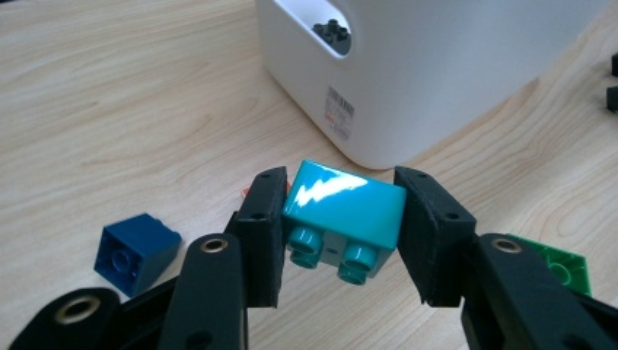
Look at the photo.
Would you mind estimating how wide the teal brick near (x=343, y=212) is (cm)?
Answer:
2.7 cm
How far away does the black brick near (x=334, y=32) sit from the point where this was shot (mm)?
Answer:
292 mm
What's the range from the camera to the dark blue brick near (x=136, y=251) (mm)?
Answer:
170 mm
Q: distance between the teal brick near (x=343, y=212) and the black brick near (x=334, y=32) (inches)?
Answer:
10.2 in
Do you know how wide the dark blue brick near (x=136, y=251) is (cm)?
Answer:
4.1 cm
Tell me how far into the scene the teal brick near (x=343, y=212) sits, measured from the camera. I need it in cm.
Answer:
7.5 cm
